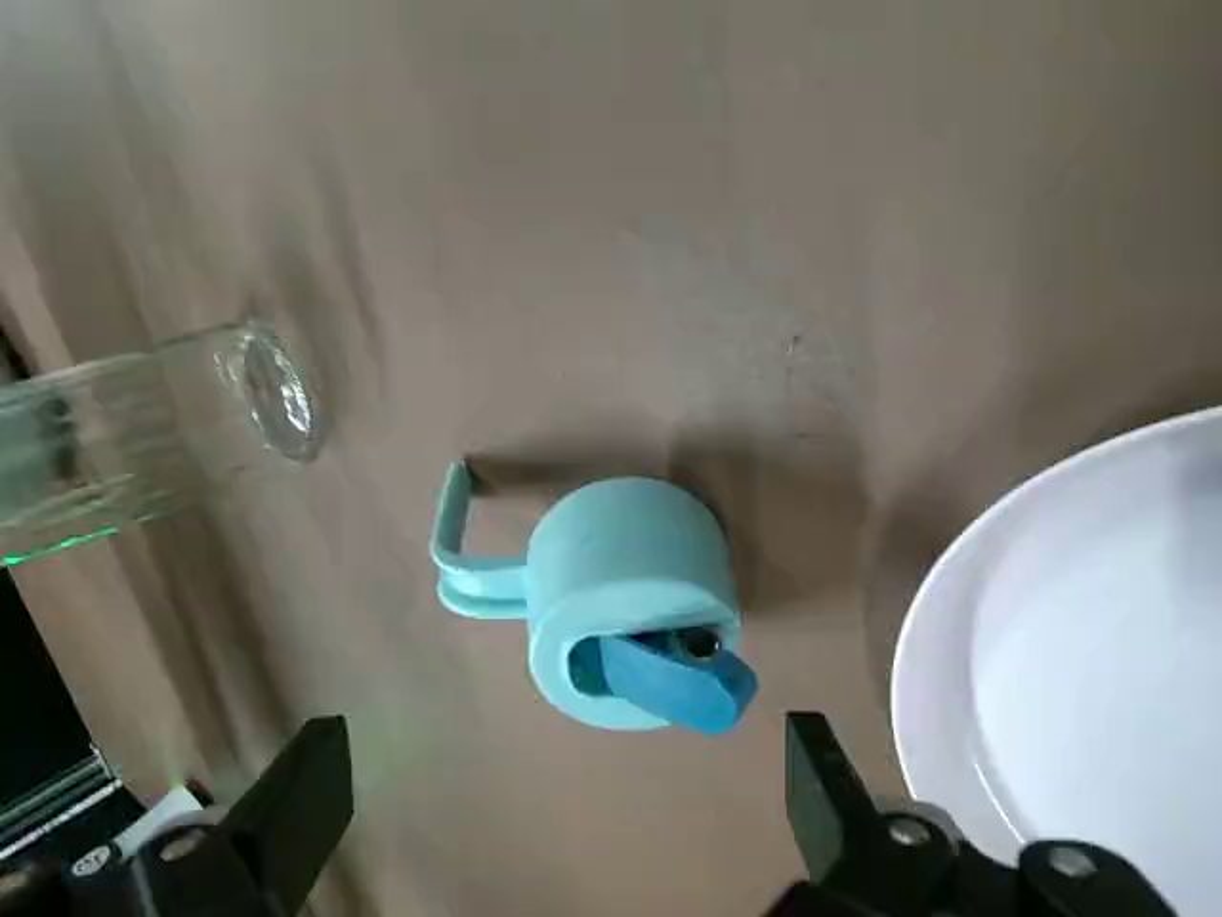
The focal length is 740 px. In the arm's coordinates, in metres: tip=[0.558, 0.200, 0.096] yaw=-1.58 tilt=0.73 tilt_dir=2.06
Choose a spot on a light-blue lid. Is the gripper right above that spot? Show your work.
Light-blue lid: at (623, 604)
Going straight down, the gripper lands at: (707, 600)
Error right in the picture ~ -0.017 m
Error up in the picture ~ 0.000 m
Picture right, in the arm's axes = (cos(yaw), sin(yaw)) = (cos(-1.58), sin(-1.58)) = (-0.009, -1.000)
Picture up, in the arm's axes = (-sin(yaw), cos(yaw)) = (1.000, -0.009)
Move = error right * picture right + error up * picture up = -0.017 * (-0.009, -1.000) + 0.000 * (1.000, -0.009) = (0.000, 0.017) m
Target = tip + move = (0.558, 0.200) + (0.000, 0.017) = (0.558, 0.217) m
Length of the move = sqrt(0.000**2 + 0.017**2) = 0.017 m
Lined up (within 0.02 m)? 0.017 < 0.02, so yes
